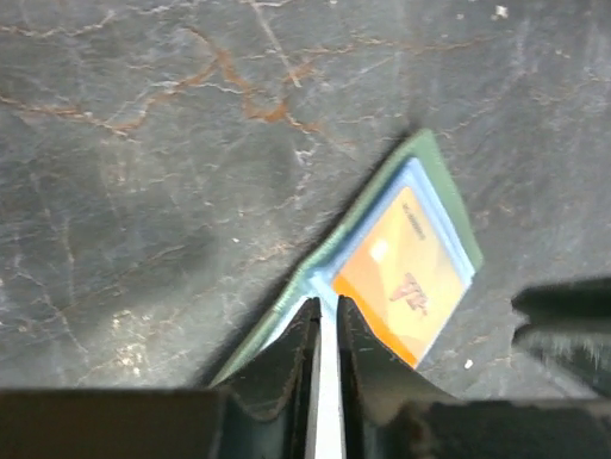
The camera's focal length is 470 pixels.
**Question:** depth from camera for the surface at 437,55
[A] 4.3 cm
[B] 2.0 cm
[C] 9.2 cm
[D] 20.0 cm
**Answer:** [D] 20.0 cm

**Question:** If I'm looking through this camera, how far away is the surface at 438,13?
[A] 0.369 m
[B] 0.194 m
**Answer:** [B] 0.194 m

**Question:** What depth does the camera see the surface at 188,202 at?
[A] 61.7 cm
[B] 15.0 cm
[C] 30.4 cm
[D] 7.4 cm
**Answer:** [B] 15.0 cm

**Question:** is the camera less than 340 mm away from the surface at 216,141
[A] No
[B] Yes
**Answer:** [B] Yes

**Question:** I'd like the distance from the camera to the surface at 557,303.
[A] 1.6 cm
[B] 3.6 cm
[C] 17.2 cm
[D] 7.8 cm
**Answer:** [C] 17.2 cm

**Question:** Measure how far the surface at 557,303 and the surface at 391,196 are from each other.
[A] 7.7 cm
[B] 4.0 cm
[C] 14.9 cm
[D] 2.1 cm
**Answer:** [A] 7.7 cm

